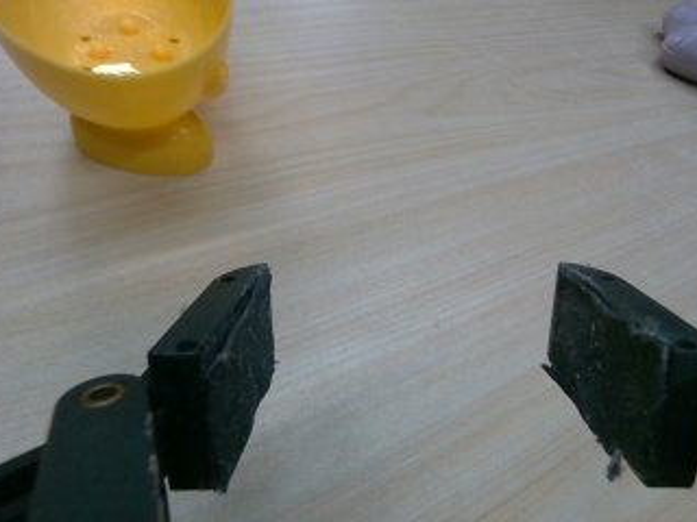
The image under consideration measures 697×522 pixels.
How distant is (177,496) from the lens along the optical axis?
4.62 inches

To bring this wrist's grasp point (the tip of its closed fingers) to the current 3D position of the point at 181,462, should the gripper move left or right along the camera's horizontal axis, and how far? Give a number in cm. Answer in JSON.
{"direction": "left", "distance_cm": 4.1}

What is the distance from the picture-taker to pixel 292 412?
0.453ft

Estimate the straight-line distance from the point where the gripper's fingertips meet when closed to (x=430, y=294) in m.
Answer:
0.063

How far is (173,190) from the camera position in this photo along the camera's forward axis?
0.589 ft

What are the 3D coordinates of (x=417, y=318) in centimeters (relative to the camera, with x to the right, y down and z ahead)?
(2.4, 2.0, 16.6)

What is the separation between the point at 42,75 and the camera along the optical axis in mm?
142

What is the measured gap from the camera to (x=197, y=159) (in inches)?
7.28

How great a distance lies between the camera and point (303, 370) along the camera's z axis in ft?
0.480

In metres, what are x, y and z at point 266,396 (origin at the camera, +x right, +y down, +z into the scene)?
(-0.024, 0.040, 0.139)

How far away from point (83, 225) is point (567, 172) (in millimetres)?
219

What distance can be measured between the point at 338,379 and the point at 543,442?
0.225ft

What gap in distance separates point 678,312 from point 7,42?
258mm

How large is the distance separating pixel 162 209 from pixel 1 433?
82 mm

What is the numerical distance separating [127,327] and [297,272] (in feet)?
0.182

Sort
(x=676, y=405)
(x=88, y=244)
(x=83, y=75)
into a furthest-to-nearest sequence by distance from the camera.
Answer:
(x=88, y=244) > (x=83, y=75) > (x=676, y=405)

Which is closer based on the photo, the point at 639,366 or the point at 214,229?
the point at 639,366

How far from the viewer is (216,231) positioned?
0.565 feet

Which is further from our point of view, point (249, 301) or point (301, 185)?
point (301, 185)

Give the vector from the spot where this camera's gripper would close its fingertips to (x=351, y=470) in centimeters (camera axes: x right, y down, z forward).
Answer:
(-1.6, 5.1, 1.9)

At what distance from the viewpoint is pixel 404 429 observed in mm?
141

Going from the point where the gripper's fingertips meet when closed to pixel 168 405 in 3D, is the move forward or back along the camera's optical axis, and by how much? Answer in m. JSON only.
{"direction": "back", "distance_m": 0.044}

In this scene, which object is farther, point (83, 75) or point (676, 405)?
point (83, 75)

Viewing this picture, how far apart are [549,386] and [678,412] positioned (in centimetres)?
10.0

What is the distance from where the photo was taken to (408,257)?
0.600 ft

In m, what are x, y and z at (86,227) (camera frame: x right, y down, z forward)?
(-0.087, -0.011, 0.162)

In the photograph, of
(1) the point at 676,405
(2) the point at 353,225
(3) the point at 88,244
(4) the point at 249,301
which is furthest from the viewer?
(2) the point at 353,225
